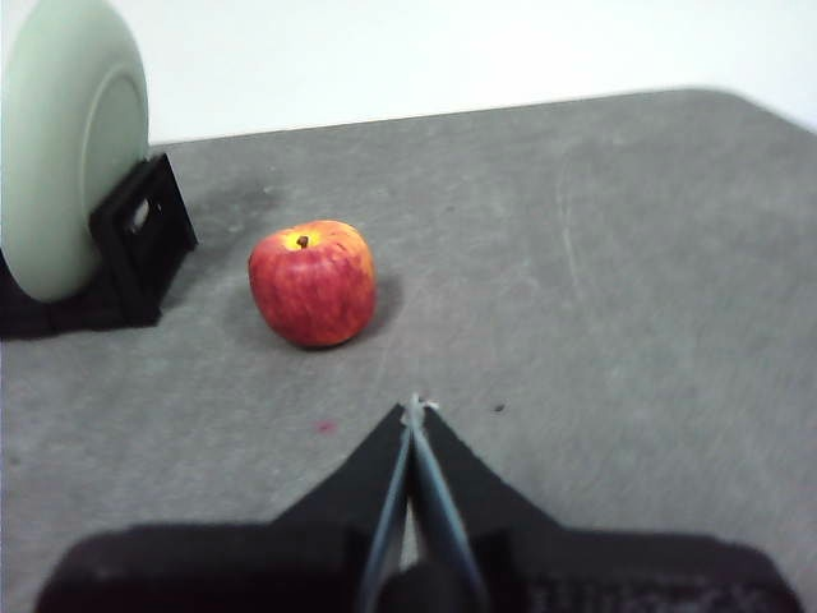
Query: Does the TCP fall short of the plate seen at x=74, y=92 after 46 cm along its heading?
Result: no
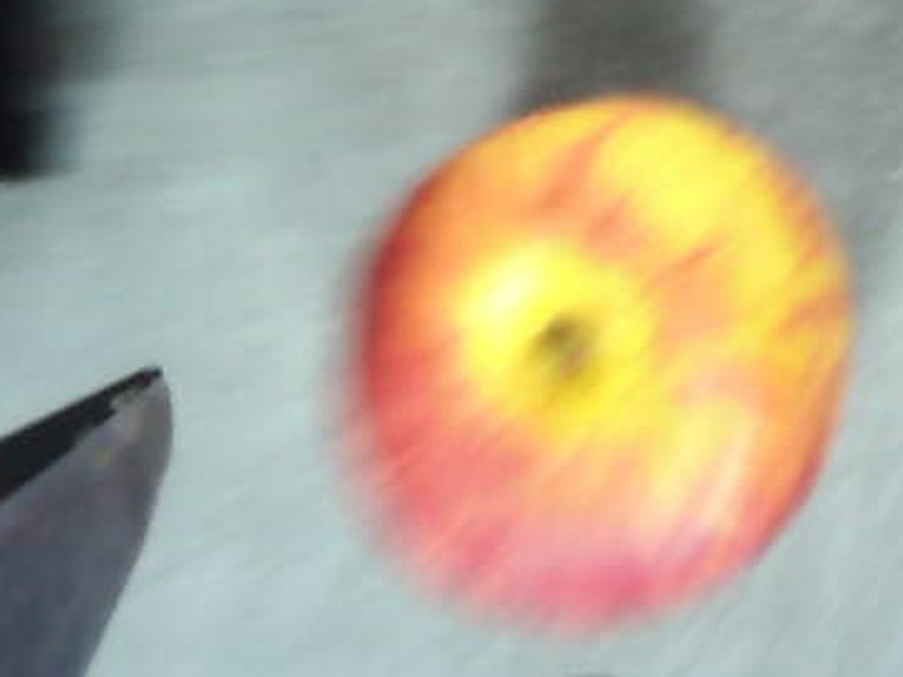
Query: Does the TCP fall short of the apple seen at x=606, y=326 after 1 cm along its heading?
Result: yes
